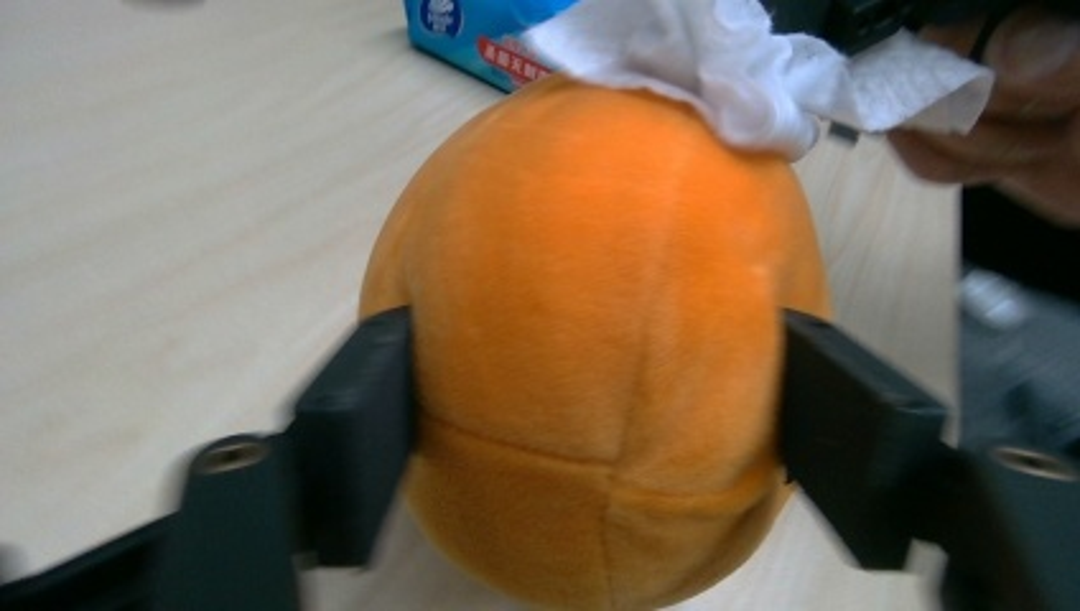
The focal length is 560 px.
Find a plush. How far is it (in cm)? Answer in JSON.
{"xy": [594, 253], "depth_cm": 7.6}
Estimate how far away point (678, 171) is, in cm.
8.1
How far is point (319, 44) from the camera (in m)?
0.35
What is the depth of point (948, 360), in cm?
25.3
